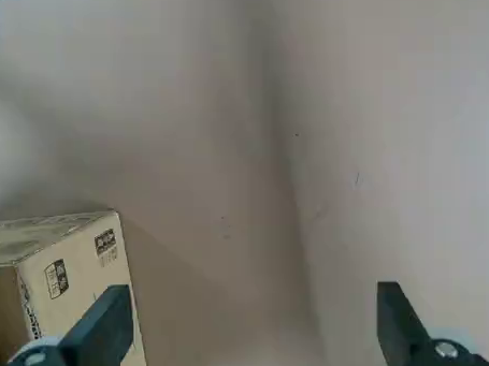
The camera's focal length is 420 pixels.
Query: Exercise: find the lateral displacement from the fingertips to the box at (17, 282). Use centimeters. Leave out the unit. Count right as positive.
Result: -24.6
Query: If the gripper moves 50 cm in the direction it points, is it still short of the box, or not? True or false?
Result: False.
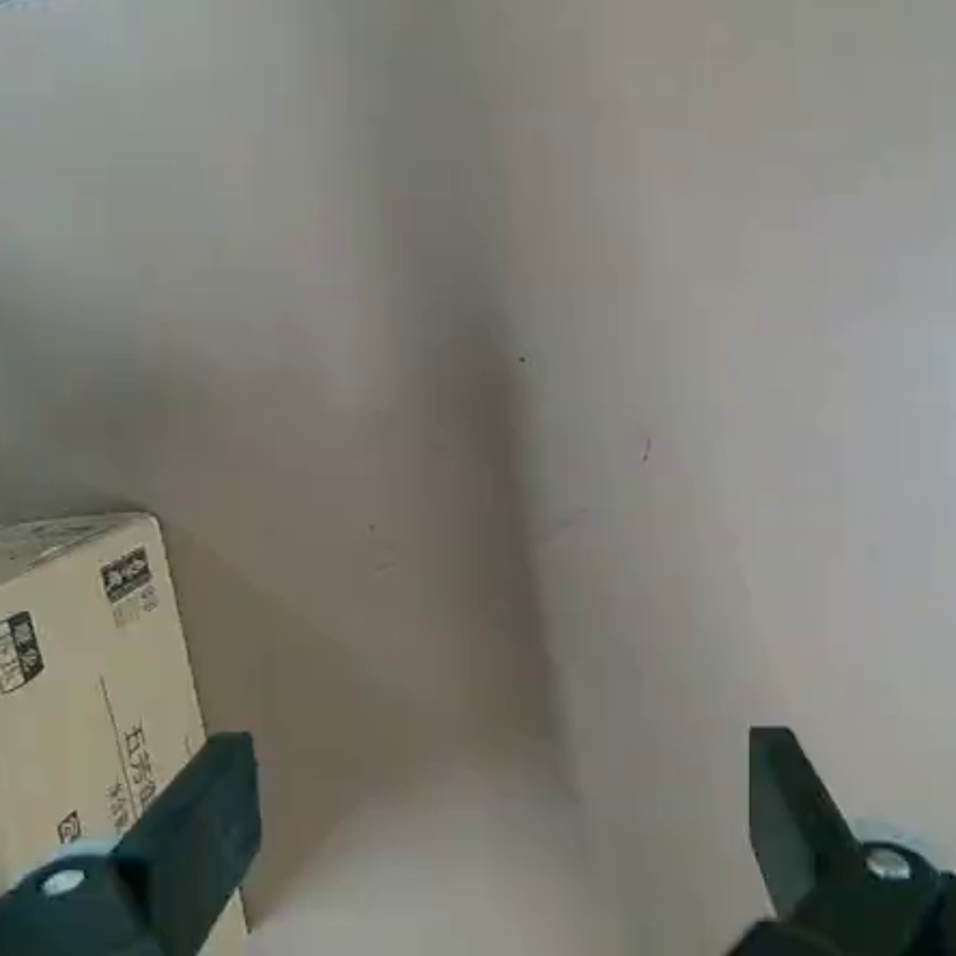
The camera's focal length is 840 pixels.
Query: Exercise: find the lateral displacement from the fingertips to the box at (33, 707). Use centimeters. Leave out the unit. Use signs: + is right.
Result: -27.0
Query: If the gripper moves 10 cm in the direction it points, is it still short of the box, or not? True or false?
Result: True.
